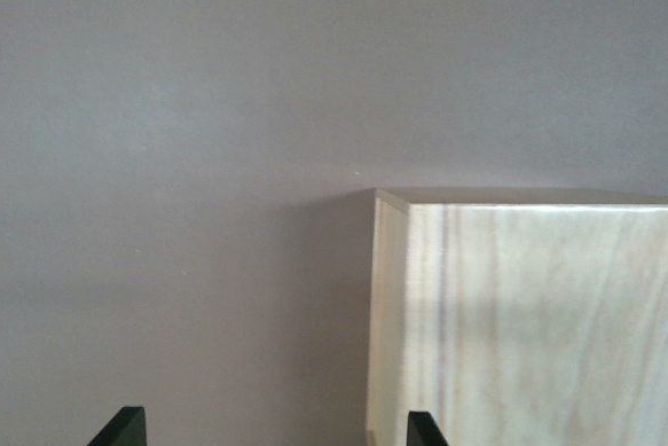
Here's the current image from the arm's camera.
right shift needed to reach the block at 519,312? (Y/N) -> Y
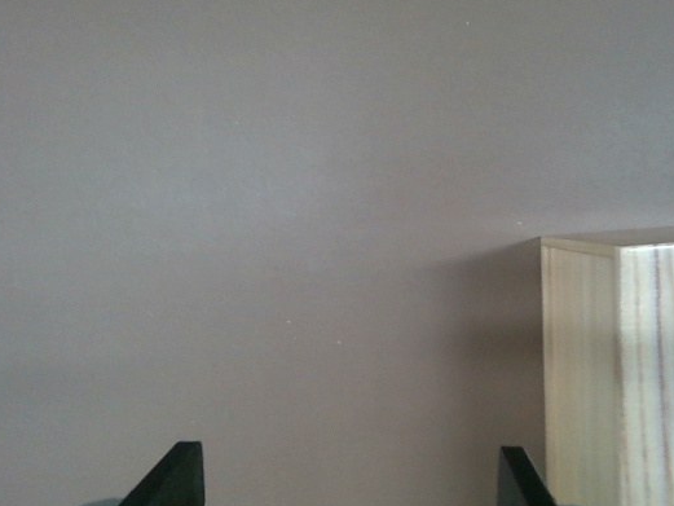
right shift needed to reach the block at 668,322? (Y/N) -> Y
